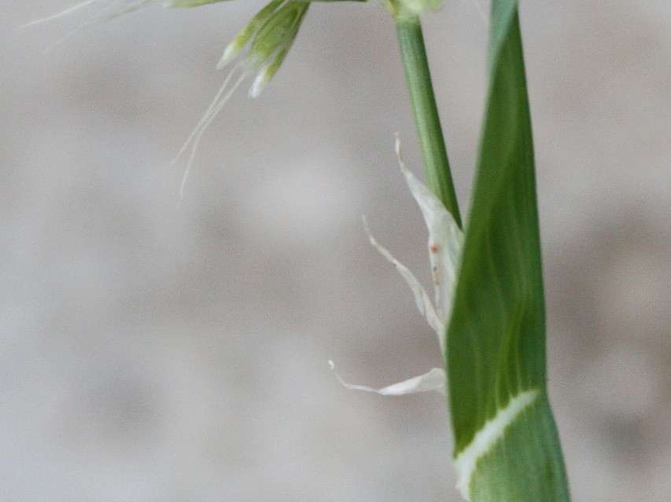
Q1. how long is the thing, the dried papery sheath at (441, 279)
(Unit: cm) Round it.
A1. 1 cm

